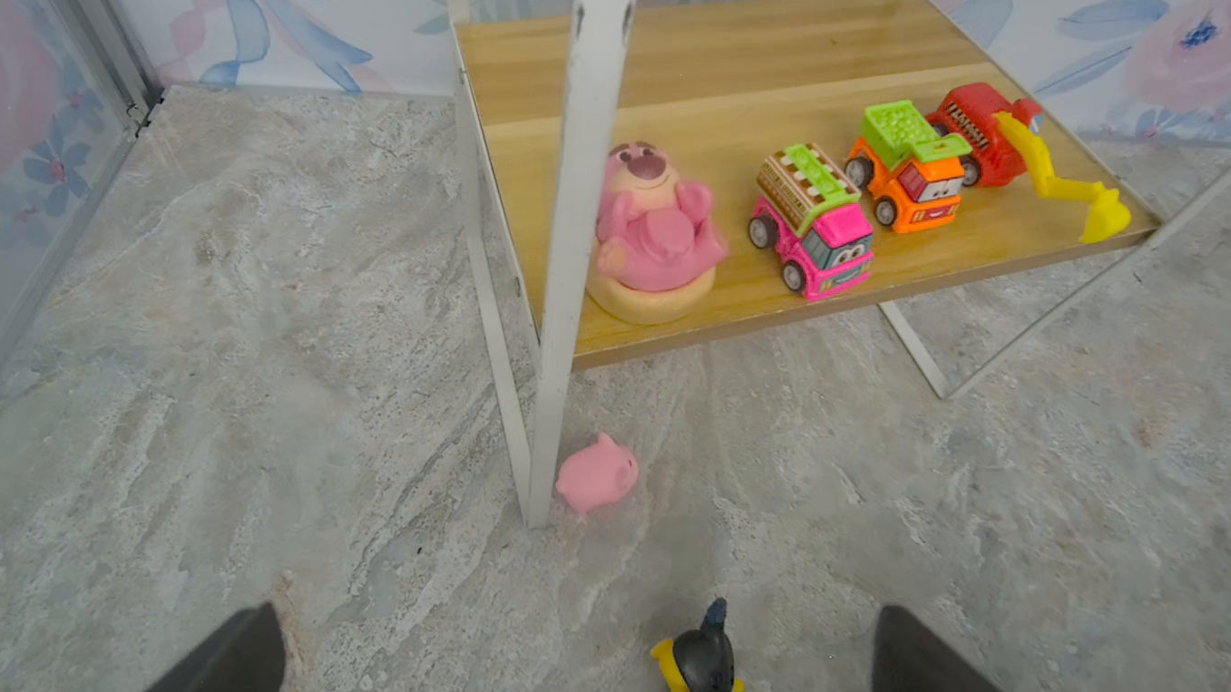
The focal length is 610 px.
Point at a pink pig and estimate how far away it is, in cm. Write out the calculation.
Pixel: (600, 471)
Opposite edges: (565, 500), (629, 451)
Size in pixels = √((629 - 565)² + (500 - 451)²) = 81 px
Actual size ≈ 4.3 cm
Distance from the camera = focal length · actual size / size in pixels = 610 · 4.3 / 81 = 32.4 cm
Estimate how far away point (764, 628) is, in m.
0.318
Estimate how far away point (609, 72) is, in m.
0.121
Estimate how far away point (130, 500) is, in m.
0.331
